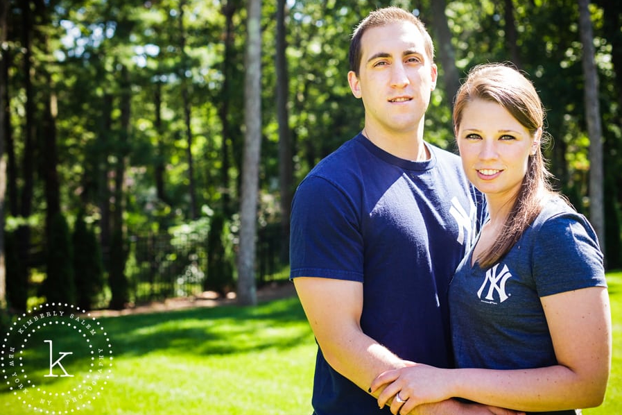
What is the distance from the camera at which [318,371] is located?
2.09 m

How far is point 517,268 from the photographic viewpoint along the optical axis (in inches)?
64.3

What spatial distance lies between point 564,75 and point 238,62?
12389mm

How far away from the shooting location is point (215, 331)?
8.72 m

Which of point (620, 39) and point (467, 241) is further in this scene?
point (620, 39)

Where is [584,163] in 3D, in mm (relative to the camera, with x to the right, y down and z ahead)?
(15072, -2429, 29167)

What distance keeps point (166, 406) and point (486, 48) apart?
757 inches

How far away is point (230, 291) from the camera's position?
15.2 m

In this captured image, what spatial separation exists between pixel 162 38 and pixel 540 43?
43.6 feet

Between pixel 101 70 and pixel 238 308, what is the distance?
8.55 m

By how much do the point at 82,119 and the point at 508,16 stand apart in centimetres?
1544

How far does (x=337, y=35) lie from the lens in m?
19.1

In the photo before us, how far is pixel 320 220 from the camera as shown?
1.79 meters

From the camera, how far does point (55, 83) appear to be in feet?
52.0

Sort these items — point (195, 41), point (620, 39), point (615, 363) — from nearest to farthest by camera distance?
point (615, 363) → point (620, 39) → point (195, 41)

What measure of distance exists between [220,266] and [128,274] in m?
2.49

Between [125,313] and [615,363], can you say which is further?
[125,313]

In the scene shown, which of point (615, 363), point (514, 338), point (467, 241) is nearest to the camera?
point (514, 338)

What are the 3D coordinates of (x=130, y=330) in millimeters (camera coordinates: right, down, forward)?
(-3038, 2074, 8973)

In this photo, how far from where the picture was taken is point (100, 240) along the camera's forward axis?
19089 mm

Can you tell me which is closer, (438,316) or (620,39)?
(438,316)

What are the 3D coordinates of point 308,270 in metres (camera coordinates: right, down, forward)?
(-0.01, 0.21, 1.78)

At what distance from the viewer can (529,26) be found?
18460 mm
